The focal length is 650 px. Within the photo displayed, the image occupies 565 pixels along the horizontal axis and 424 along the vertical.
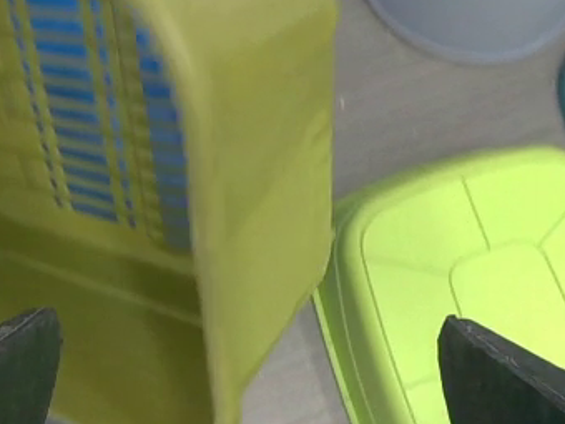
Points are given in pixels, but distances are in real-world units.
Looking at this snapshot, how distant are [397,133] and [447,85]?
7.4 cm

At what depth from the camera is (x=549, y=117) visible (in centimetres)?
65.9

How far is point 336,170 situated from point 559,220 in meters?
0.199

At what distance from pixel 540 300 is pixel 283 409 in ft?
0.761

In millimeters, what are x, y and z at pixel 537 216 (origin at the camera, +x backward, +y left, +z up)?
(-544, -209, -5)

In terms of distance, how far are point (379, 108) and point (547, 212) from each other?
0.186m

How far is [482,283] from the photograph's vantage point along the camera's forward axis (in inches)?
20.67

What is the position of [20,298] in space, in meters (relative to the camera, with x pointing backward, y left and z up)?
(-0.428, 0.176, -0.058)

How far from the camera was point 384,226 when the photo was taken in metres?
0.528

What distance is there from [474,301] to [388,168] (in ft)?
0.537

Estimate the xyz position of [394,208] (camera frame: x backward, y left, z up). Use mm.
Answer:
(-533, -90, 2)

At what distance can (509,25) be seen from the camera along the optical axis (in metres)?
0.620

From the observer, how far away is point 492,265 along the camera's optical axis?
53.0 centimetres

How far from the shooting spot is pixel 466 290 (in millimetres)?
522

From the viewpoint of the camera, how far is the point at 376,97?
646 mm

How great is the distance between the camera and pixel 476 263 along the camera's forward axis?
0.529m

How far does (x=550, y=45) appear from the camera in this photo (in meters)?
0.680

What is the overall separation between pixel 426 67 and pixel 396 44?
0.038 meters
